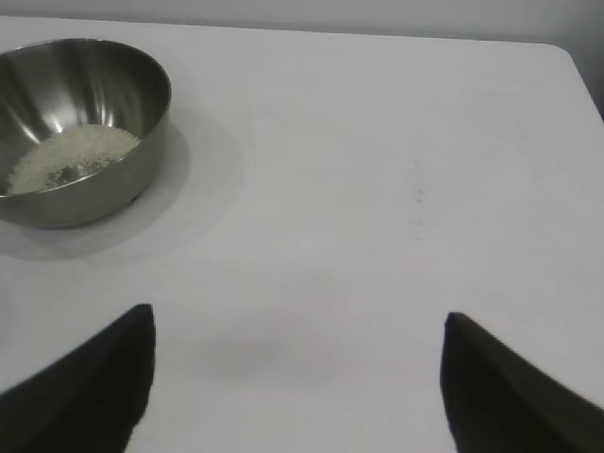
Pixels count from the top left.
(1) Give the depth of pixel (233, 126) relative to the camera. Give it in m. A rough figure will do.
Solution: 0.52 m
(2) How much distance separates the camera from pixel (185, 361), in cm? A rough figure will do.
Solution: 35 cm
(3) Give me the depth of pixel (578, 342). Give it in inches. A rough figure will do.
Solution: 14 in
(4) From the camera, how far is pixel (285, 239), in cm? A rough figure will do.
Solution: 42 cm
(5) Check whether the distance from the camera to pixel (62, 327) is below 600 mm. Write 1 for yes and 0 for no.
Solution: 1
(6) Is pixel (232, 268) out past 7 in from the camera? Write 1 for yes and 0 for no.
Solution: 1
